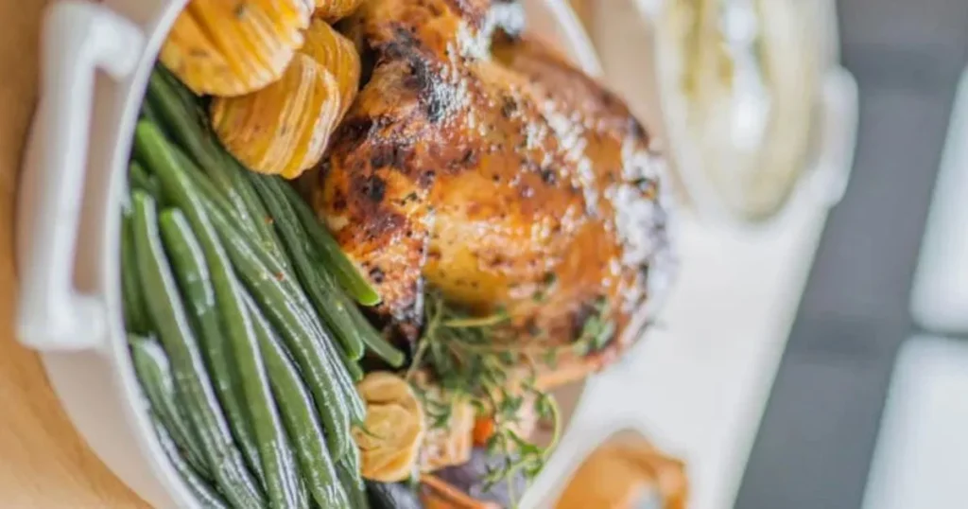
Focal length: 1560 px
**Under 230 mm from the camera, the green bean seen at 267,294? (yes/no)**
No

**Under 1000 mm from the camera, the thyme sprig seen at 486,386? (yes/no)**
Yes

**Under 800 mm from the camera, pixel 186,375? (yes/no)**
Yes

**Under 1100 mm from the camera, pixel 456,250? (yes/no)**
Yes

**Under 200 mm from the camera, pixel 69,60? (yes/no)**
No

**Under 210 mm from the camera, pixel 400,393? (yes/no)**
No

